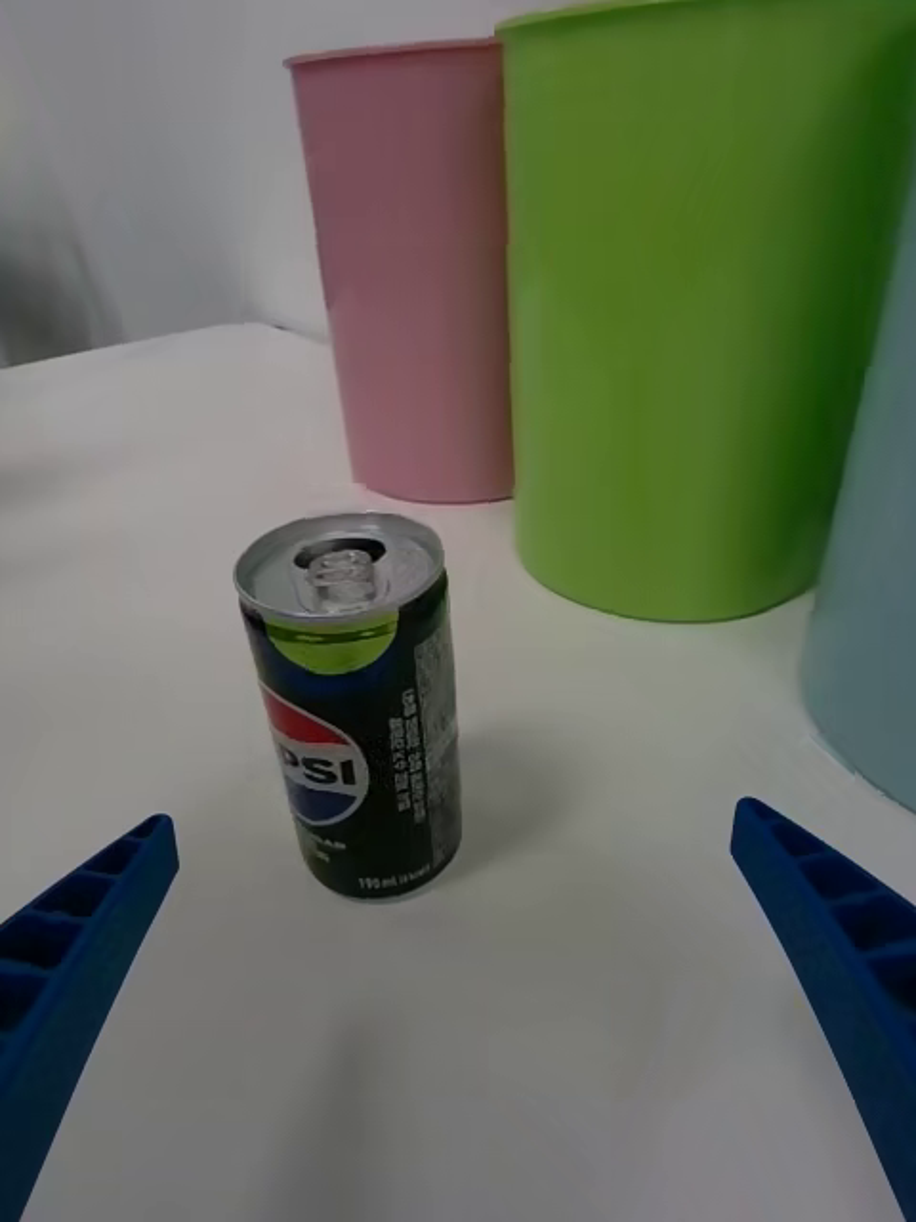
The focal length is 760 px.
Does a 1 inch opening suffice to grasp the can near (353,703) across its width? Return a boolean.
False
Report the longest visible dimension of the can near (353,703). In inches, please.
4.5 inches
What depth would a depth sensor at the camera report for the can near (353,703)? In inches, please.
7.1 inches
